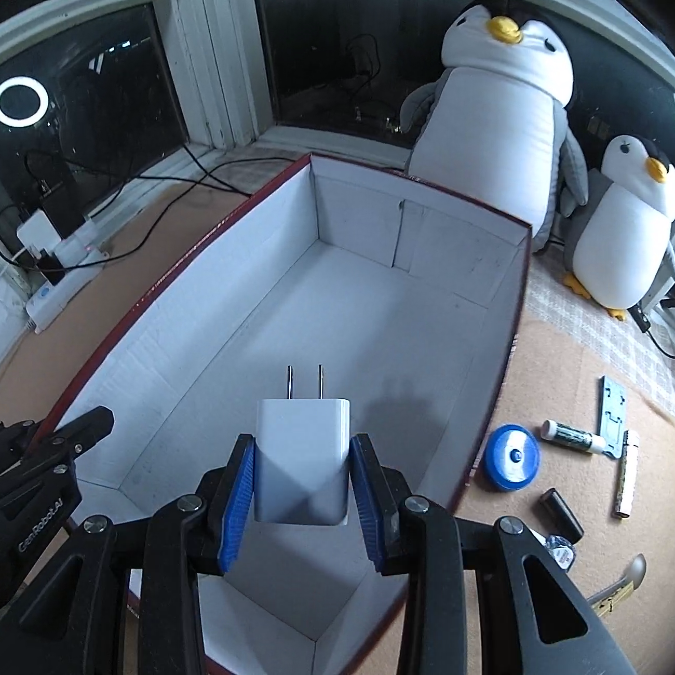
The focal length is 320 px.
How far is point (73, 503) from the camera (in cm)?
10.5
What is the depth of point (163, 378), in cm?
20.4
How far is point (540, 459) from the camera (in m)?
0.191
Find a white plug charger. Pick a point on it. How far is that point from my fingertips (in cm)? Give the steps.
Where the fingertips would meet: at (304, 448), depth: about 12.9 cm
White plug charger: at (301, 441), depth: about 11.1 cm
Forward = object depth - fingertip depth = 11.1 - 12.9 = -1.8 cm
Right of the fingertips: about -0.1 cm
Down from the fingertips: about -0.8 cm
Distance = sqrt(forward^2 + right^2 + down^2) = sqrt((-1.8)^2 + (-0.1)^2 + (-0.8)^2) = 2.0 cm
